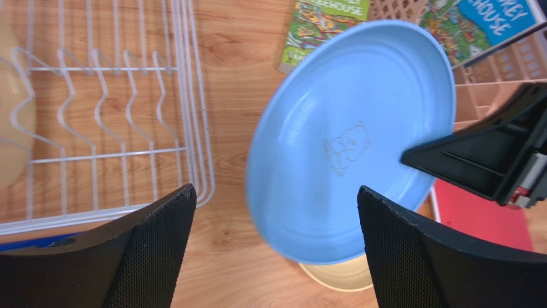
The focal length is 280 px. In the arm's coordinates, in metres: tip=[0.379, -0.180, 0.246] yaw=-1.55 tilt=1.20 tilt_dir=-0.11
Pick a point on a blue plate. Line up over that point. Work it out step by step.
Blue plate: pixel (363, 102)
Where the gripper would land: (260, 200)
Error right in the image ~ 0.079 m
Error up in the image ~ 0.079 m
Image right, in the arm's axes = (cos(yaw), sin(yaw)) = (cos(-1.55), sin(-1.55)) = (0.021, -1.000)
Image up, in the arm's axes = (-sin(yaw), cos(yaw)) = (1.000, 0.021)
Move = error right * image right + error up * image up = 0.079 * (0.021, -1.000) + 0.079 * (1.000, 0.021) = (0.081, -0.077) m
Goal = tip + move = (0.379, -0.180) + (0.081, -0.077) = (0.460, -0.257) m
Distance to move = sqrt(0.081**2 + (-0.077)**2) = 0.112 m
Lined up already (within 0.02 m)? 0.112 >= 0.02, so no
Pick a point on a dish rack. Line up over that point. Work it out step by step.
Dish rack: pixel (109, 49)
Where the gripper would land: (260, 200)
Error right in the image ~ -0.166 m
Error up in the image ~ 0.216 m
Image right, in the arm's axes = (cos(yaw), sin(yaw)) = (cos(-1.55), sin(-1.55)) = (0.021, -1.000)
Image up, in the arm's axes = (-sin(yaw), cos(yaw)) = (1.000, 0.021)
Move = error right * image right + error up * image up = -0.166 * (0.021, -1.000) + 0.216 * (1.000, 0.021) = (0.213, 0.171) m
Goal = tip + move = (0.379, -0.180) + (0.213, 0.171) = (0.592, -0.009) m
Distance to move = sqrt(0.213**2 + 0.171**2) = 0.273 m
Lined up already (within 0.02 m)? 0.273 >= 0.02, so no
